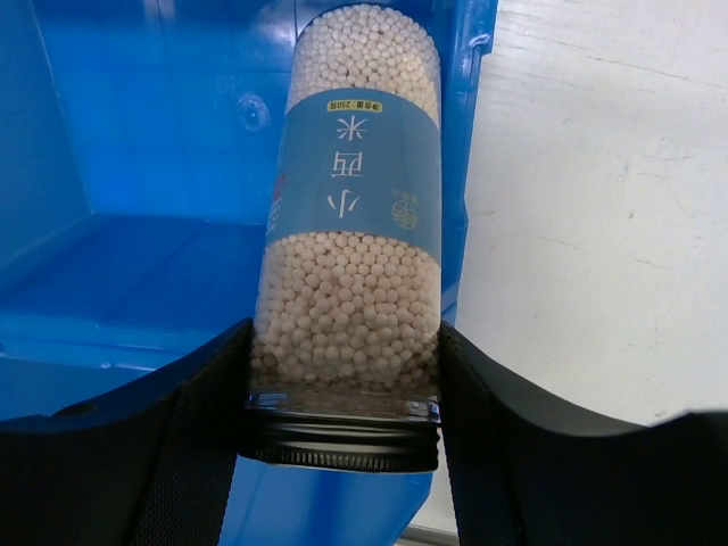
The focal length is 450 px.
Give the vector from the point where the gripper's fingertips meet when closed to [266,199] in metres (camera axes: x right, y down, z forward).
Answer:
(-0.051, -0.063, 0.110)

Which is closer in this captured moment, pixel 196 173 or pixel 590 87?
pixel 590 87

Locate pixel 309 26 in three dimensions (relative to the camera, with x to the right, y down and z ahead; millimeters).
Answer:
(-20, -95, 166)

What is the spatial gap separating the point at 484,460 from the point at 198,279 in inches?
7.29

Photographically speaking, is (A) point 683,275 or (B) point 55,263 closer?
(B) point 55,263

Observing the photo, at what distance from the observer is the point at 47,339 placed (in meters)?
0.20

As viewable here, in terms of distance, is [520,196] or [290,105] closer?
[290,105]

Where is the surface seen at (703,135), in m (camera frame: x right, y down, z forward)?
(0.172, -0.073, 0.223)

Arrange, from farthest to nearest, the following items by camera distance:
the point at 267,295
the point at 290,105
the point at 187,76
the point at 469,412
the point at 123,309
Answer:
1. the point at 187,76
2. the point at 123,309
3. the point at 290,105
4. the point at 267,295
5. the point at 469,412

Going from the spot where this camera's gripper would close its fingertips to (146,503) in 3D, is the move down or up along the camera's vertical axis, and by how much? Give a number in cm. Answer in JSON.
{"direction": "down", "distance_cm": 2.1}

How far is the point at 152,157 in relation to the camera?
0.25 metres

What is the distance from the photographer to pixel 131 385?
9.1 cm

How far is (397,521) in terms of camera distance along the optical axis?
0.23 metres

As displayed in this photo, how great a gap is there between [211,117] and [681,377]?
1.103 feet

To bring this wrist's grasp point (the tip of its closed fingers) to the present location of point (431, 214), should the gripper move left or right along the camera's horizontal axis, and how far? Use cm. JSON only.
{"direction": "right", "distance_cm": 2.8}

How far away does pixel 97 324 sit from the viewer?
0.659 feet

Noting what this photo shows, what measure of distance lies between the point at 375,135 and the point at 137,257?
16.6cm

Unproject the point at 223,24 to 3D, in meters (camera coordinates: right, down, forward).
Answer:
(-0.069, -0.125, 0.216)

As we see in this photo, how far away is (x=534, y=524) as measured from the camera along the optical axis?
0.07m

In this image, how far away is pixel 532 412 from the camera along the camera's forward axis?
7.3 cm

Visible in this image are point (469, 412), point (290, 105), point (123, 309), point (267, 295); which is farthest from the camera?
point (123, 309)

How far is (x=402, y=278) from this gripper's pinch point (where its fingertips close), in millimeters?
33

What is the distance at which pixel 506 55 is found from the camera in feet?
0.70

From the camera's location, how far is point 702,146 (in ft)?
0.74

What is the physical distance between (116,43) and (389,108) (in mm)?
169

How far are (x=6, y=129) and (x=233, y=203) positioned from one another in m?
0.11

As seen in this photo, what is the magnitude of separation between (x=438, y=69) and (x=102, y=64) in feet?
0.59
